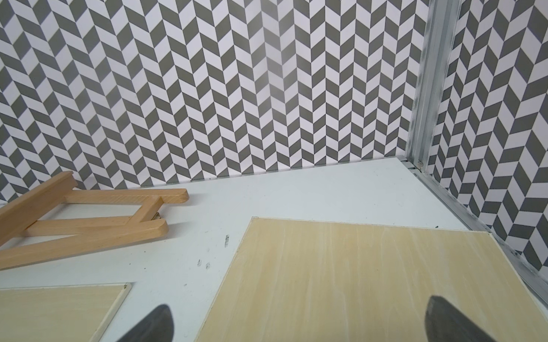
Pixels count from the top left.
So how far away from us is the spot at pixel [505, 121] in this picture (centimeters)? 32.8 centimetres
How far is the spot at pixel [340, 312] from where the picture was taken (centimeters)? 23.5 centimetres
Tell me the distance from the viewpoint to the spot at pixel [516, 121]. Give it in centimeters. 31.3 centimetres
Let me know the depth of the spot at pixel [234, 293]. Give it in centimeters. 25.6 centimetres
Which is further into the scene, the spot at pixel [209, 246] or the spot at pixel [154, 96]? The spot at pixel [154, 96]
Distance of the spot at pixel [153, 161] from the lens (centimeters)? 47.1 centimetres
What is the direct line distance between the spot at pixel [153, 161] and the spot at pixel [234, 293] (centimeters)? 31.5 centimetres
